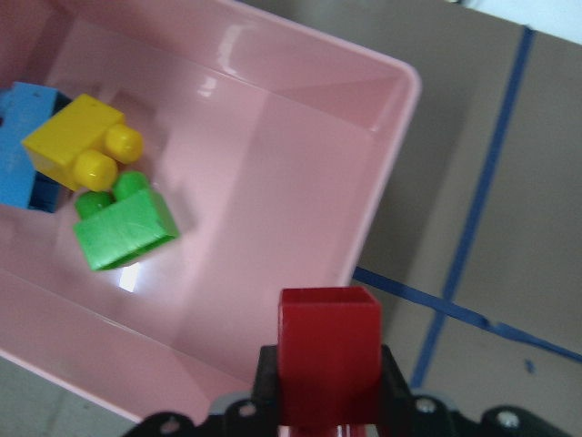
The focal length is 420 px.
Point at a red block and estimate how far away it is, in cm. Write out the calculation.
Position in the image: (328, 350)
Edges: (277, 357), (380, 357)
Span in the image = 380 − 277 = 103 px
True span ≈ 3.1 cm
Distance from the camera = focal length × true span ÷ span in the image = 420 × 3.1 ÷ 103 = 12.6 cm
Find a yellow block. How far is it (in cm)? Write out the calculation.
Position in the image: (74, 149)
Edges: (50, 177), (124, 115)
Span in the image = √((124 − 50)² + (177 − 115)²) = 97 px
True span ≈ 7.3 cm
Distance from the camera = focal length × true span ÷ span in the image = 420 × 7.3 ÷ 97 = 31.6 cm
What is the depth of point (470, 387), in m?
0.31
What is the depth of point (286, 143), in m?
0.34
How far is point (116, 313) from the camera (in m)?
0.34
